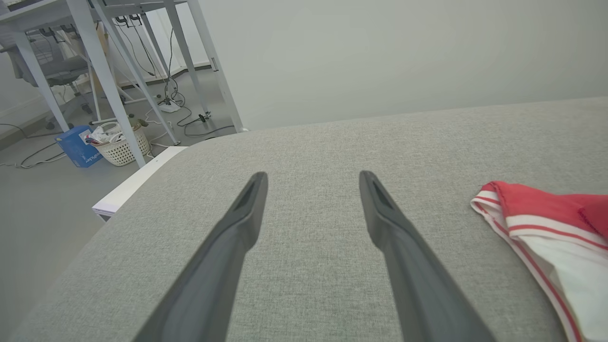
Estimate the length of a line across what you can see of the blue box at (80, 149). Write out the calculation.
Actual size ≈ 23.0 cm
Endpoints: (69, 129), (90, 165)
Size in pixels = √((90 − 69)² + (165 − 129)²) = 42 px
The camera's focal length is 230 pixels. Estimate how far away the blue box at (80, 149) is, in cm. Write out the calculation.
Distance from the camera = focal length × actual size / size in pixels = 230 × 23.0 / 42 = 126.0 cm
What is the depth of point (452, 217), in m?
0.202
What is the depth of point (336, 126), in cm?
40.1
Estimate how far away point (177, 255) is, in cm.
23.2
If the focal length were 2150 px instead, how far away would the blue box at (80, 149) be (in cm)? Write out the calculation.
Distance from the camera = focal length × actual size / size in pixels = 2150 × 23.0 / 42 = 1177.4 cm
